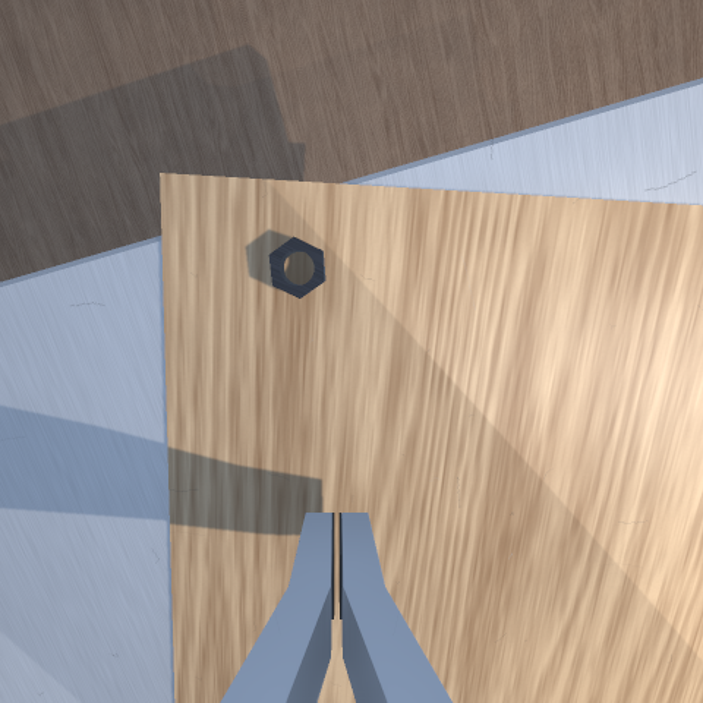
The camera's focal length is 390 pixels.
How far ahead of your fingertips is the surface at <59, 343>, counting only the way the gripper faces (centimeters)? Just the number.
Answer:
2
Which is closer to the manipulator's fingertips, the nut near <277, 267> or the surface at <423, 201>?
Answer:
nut near <277, 267>
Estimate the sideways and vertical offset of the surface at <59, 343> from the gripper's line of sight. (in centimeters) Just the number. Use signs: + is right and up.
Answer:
(-10, +6)
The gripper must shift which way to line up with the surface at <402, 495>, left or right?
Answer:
right
